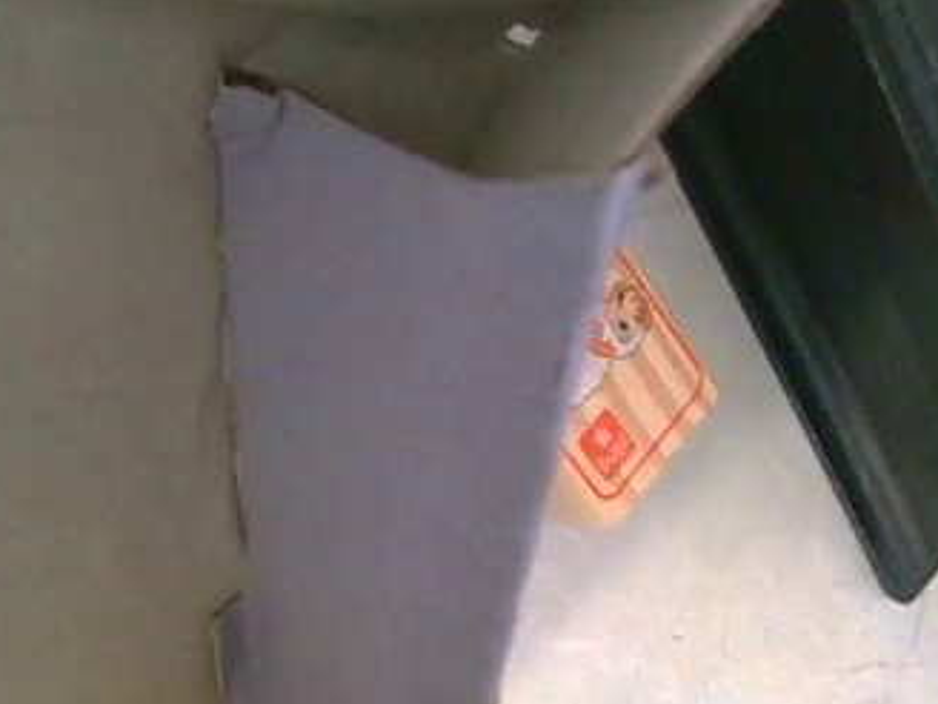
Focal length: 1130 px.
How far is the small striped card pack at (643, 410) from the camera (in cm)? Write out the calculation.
Actual span ≈ 3.1 cm
Edges: (615, 523), (668, 310)
Span in pixels = √((668 − 615)² + (523 − 310)²) = 219 px
Depth = focal length × actual span / span in pixels = 1130 × 3.1 / 219 = 16.0 cm
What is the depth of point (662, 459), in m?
0.160
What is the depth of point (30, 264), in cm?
13.4
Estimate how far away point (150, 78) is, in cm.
14.0
